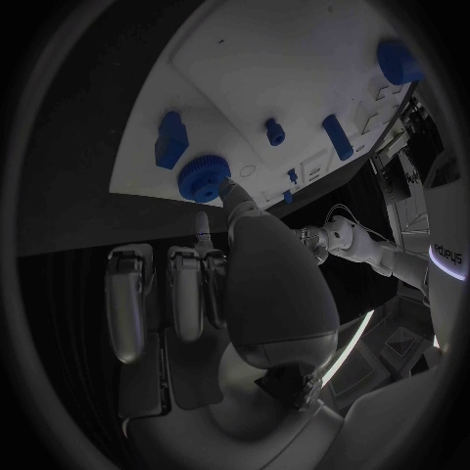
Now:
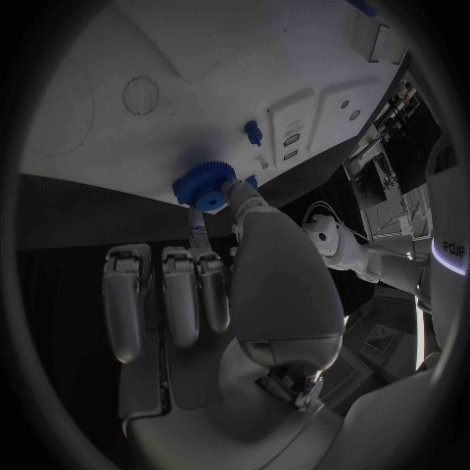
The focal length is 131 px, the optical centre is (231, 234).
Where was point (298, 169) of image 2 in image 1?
[320, 180]
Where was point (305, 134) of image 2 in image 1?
[322, 166]
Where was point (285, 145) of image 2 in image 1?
[309, 175]
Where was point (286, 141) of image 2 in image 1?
[310, 173]
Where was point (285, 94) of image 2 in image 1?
[309, 155]
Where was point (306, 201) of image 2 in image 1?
[333, 195]
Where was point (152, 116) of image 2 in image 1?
[247, 176]
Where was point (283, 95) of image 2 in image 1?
[308, 156]
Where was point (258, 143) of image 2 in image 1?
[294, 182]
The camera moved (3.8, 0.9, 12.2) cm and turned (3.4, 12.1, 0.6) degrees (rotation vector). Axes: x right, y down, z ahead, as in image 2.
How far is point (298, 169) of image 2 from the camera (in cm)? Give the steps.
Same point in image 1: (320, 180)
Lens distortion: too large to triangulate
Estimated depth: about 27.5 cm
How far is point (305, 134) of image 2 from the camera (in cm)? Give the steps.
Same point in image 1: (322, 166)
Lens distortion: too large to triangulate
Estimated depth: about 14.7 cm
